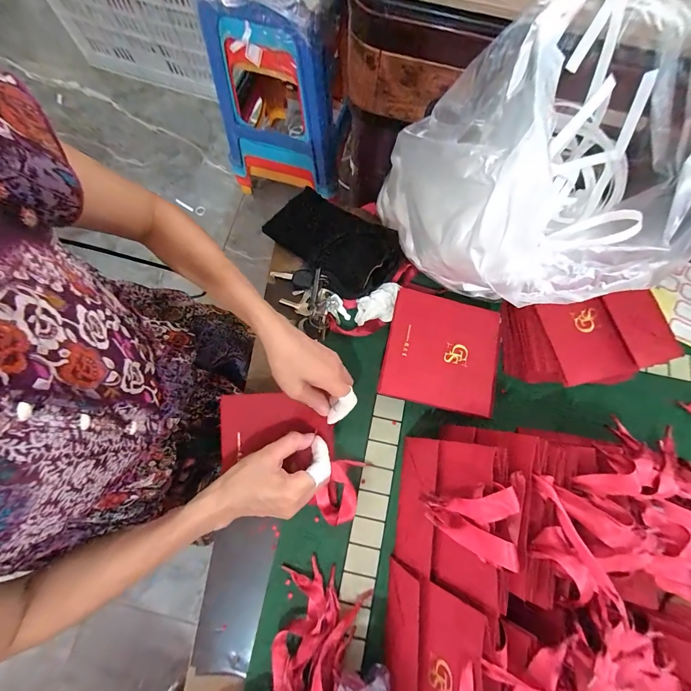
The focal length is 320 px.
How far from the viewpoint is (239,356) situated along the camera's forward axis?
20.88 inches

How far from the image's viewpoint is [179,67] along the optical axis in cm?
113.2

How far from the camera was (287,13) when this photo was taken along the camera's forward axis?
612 mm

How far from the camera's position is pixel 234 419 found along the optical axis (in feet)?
1.317

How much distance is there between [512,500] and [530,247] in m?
0.217

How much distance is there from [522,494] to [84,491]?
0.399 meters

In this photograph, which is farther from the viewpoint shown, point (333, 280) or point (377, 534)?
point (333, 280)

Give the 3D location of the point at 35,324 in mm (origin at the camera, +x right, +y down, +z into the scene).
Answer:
(-215, -14, 222)

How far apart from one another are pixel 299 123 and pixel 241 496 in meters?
1.254

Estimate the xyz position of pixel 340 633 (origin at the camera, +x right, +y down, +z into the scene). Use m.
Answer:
(-0.006, 0.327, 0.364)

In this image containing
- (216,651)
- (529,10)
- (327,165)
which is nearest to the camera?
(529,10)

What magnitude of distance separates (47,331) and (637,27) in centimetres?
51.6

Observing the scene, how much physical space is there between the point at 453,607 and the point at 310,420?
0.231 meters

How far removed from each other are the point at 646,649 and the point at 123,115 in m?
1.772

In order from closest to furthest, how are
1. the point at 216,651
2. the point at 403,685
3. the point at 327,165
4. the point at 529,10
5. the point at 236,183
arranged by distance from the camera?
1. the point at 529,10
2. the point at 403,685
3. the point at 216,651
4. the point at 327,165
5. the point at 236,183

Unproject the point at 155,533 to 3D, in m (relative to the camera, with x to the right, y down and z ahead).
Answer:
(-0.196, 0.195, 0.331)

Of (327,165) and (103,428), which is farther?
(327,165)

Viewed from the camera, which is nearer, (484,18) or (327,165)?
(484,18)

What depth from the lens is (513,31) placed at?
0.271m

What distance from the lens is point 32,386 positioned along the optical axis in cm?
22.4

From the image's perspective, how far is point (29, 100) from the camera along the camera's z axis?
235 millimetres

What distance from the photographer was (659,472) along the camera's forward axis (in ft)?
1.073

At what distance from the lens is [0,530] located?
8.81 inches
